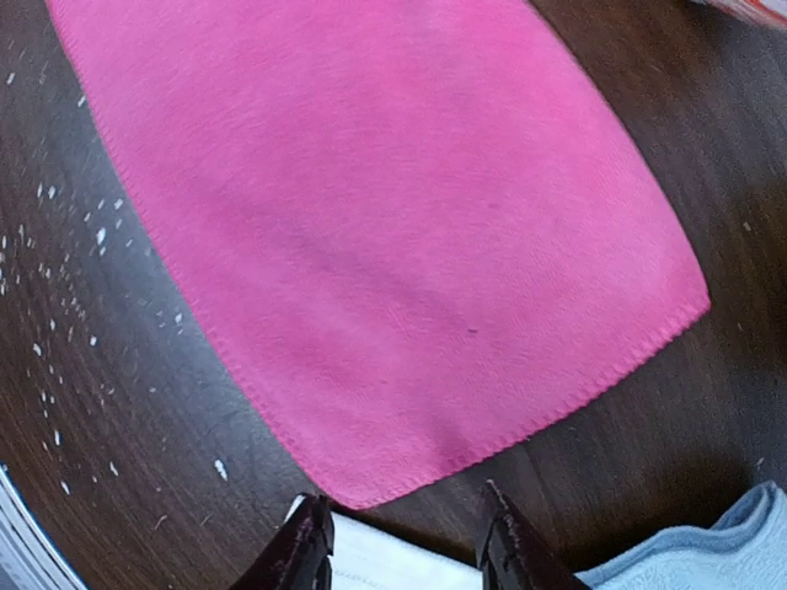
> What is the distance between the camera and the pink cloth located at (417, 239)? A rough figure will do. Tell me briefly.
Roughly 5 inches.
